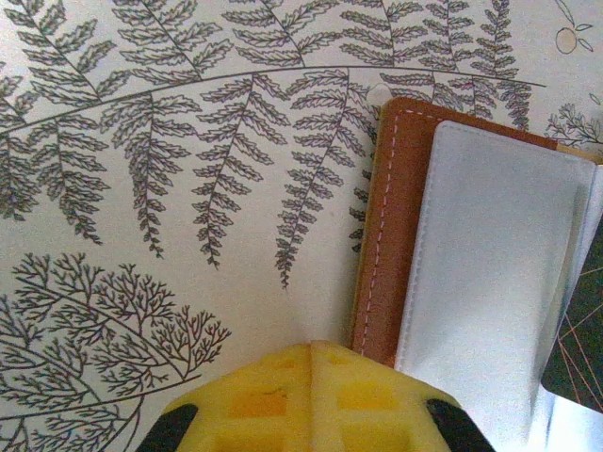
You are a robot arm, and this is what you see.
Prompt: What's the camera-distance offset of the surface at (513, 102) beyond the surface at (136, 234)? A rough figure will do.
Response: 28 mm farther.

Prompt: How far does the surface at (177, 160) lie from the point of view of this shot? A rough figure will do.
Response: Estimated at 82 mm.

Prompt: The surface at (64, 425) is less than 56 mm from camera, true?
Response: no

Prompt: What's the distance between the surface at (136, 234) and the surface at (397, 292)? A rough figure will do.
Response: Approximately 65 mm.

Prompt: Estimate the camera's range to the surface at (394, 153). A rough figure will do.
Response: 92 mm, roughly.

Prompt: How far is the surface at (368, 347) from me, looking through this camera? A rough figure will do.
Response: It's 94 mm away.

